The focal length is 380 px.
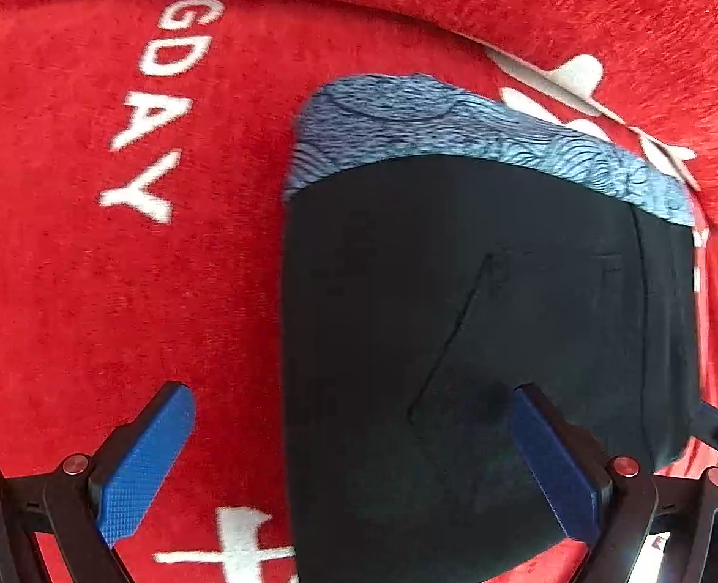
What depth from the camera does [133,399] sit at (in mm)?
133

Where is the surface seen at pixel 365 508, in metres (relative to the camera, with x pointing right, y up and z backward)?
(0.003, -0.068, -0.105)

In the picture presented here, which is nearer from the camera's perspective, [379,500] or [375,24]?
[379,500]

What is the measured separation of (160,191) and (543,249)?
165 mm

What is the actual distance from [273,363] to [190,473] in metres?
0.062

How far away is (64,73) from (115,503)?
0.207 meters

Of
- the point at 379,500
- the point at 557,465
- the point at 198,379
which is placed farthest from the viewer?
the point at 198,379

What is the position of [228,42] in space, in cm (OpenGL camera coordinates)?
(-6.9, 13.3, -16.1)

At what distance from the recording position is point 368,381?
115 mm

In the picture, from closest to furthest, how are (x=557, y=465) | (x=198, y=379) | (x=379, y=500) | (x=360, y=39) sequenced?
1. (x=557, y=465)
2. (x=379, y=500)
3. (x=198, y=379)
4. (x=360, y=39)

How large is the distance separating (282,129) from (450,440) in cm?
15.0

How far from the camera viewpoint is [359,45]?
185 millimetres

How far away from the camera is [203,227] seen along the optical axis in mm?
148

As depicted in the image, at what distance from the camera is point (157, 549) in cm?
12.8

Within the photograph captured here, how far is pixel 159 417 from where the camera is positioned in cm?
9.2

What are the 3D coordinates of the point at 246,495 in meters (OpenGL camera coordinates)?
(-0.049, -0.091, -0.145)

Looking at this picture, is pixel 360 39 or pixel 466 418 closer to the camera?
pixel 466 418

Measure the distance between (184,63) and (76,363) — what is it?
0.153 m

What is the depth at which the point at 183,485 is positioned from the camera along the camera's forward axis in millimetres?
135

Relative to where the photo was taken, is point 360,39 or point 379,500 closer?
point 379,500

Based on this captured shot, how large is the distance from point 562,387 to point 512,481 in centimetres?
4.3

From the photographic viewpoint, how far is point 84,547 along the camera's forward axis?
0.043 metres

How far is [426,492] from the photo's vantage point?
10.9 centimetres
